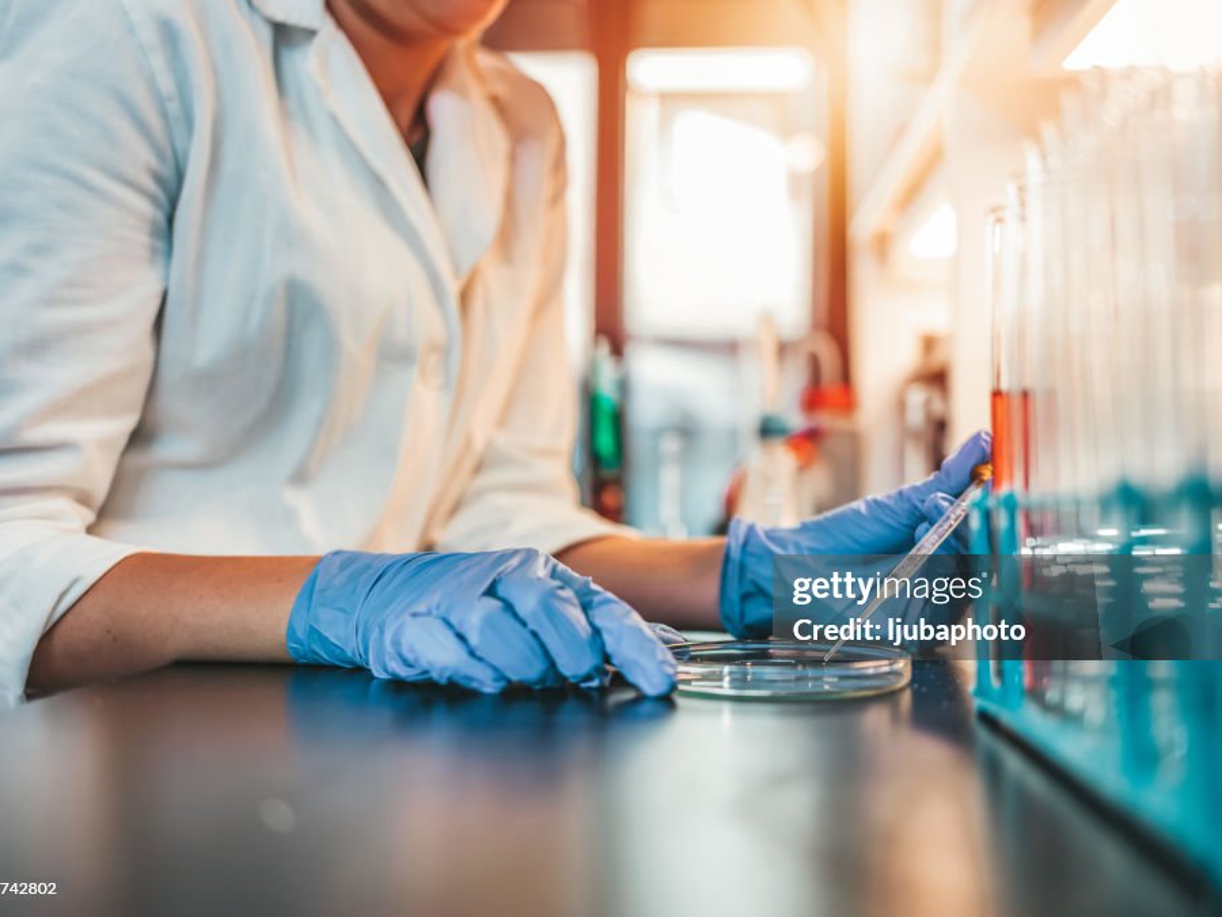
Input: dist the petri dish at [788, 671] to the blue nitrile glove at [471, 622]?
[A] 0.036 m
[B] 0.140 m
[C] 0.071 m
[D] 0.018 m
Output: [B] 0.140 m
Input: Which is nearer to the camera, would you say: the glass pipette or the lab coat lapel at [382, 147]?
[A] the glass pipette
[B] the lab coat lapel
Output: [A] the glass pipette
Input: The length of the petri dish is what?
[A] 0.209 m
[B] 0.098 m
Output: [B] 0.098 m
